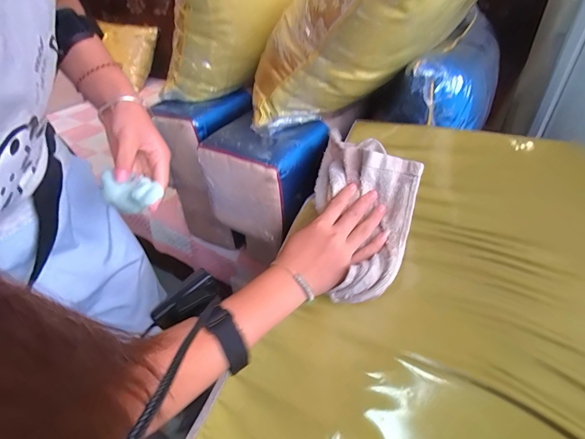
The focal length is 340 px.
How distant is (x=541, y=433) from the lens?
271 millimetres

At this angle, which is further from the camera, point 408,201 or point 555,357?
point 408,201

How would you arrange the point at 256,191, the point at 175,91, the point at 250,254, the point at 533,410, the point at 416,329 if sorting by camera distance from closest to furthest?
1. the point at 533,410
2. the point at 416,329
3. the point at 256,191
4. the point at 175,91
5. the point at 250,254

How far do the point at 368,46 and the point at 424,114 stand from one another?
118mm

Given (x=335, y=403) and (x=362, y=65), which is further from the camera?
(x=362, y=65)

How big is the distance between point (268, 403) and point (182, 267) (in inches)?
23.38

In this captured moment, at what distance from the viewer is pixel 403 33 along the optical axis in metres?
0.39

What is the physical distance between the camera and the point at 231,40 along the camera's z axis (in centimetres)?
54.5

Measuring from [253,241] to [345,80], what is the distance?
0.39 metres

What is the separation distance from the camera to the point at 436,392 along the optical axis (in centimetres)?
31.8

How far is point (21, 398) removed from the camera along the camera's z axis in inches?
7.24

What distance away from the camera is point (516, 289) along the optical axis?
31.8 centimetres

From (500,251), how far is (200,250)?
0.68 metres

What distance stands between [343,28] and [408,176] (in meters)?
0.19

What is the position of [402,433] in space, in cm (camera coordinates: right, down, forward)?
(10.6, 20.5, 32.5)

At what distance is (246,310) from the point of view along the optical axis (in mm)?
344

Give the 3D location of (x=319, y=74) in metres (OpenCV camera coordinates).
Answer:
(0.036, -0.193, 0.450)

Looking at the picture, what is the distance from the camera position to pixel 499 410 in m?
0.29

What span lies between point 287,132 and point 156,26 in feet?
5.00

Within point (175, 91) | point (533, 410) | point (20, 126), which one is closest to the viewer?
point (20, 126)

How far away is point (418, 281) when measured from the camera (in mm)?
362

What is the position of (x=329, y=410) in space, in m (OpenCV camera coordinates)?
(0.039, 0.203, 0.359)

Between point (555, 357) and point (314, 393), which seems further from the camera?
point (314, 393)
